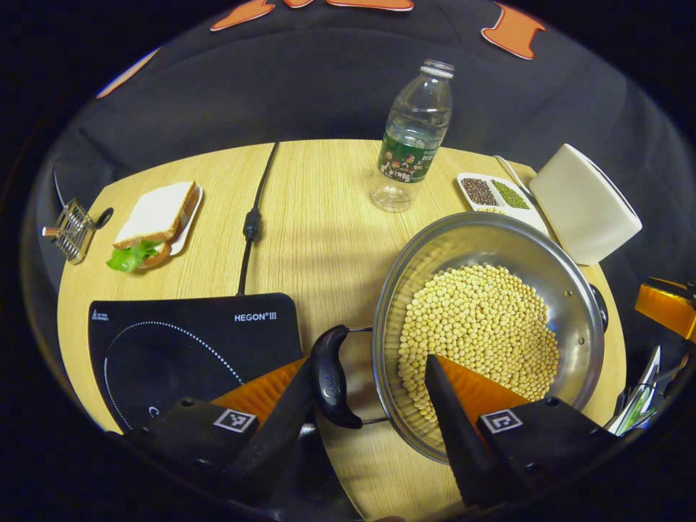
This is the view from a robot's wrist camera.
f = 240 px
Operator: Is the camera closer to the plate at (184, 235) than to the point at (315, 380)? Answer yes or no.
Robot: no
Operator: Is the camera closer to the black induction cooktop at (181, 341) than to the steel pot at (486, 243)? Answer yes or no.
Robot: yes
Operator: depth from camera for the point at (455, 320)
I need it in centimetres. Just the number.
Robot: 19.7
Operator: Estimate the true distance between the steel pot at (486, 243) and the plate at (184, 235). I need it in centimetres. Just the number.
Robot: 34.3
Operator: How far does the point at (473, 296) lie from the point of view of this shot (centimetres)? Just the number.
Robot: 21.0
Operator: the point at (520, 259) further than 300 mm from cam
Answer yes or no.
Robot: no
